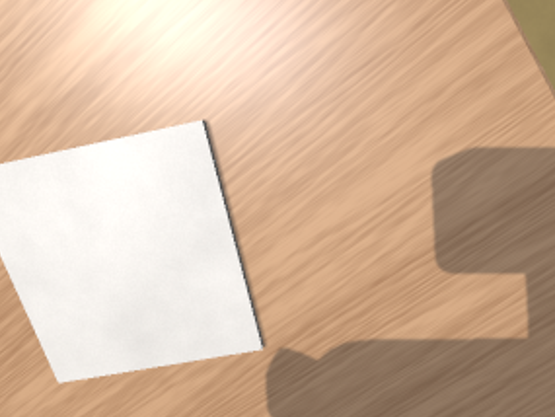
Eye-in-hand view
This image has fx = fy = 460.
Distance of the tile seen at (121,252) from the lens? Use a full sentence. From the look of it, the tile seen at (121,252) is 7.1 in from the camera.
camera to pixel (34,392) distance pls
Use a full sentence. The camera's distance to pixel (34,392) comes out to 8.0 in.
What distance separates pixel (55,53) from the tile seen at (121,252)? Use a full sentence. A straight line from pixel (55,53) to the tile seen at (121,252) would be 2.8 in long.
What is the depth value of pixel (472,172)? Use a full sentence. From the look of it, pixel (472,172) is 6.6 in from the camera.
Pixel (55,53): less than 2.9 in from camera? No
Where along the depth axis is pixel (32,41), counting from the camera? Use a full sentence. Pixel (32,41) appears at a camera distance of 6.9 in.
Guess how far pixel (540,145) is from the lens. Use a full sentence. The camera's distance to pixel (540,145) comes out to 6.4 in.
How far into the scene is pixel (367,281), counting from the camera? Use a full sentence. The distance from the camera to pixel (367,281) is 7.0 in.
